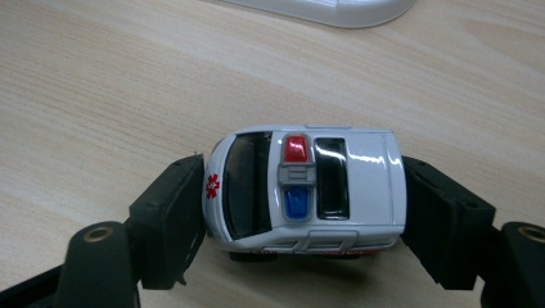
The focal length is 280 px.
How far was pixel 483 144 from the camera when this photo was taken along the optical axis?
11.7 centimetres

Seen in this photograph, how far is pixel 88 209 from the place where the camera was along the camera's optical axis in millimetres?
106

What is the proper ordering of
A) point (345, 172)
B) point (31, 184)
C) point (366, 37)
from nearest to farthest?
1. point (345, 172)
2. point (31, 184)
3. point (366, 37)

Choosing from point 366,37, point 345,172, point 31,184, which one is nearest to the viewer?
point 345,172

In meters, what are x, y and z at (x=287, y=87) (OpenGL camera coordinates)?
(0.007, 0.029, -0.122)

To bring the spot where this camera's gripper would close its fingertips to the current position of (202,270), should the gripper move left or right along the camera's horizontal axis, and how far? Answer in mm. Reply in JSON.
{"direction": "left", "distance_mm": 34}

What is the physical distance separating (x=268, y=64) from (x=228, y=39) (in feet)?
0.075

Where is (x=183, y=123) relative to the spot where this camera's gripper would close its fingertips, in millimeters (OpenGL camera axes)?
(-46, 19, -4)

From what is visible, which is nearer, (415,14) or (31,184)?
(31,184)

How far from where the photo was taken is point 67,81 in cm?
12.1

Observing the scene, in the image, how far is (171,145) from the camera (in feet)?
0.373

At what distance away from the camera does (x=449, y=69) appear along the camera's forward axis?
12.7cm

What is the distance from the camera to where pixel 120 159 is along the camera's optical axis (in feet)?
0.366

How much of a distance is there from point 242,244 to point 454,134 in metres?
0.101

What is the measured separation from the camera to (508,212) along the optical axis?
0.109 meters

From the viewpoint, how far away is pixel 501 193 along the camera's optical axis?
111 mm

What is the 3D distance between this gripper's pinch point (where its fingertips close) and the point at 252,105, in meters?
0.033

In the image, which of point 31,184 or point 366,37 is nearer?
point 31,184

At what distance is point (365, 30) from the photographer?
132 millimetres

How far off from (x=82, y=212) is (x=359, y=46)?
136 millimetres

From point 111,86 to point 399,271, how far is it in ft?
0.453

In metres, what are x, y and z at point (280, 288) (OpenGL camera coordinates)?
(0.003, -0.048, -0.099)

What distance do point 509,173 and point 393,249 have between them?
0.060m

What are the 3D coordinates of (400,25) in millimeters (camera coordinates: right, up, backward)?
(62, 62, -133)

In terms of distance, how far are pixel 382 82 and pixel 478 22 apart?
61mm

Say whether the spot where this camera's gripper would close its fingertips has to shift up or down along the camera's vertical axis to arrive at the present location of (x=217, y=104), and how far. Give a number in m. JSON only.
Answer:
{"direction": "up", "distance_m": 0.028}
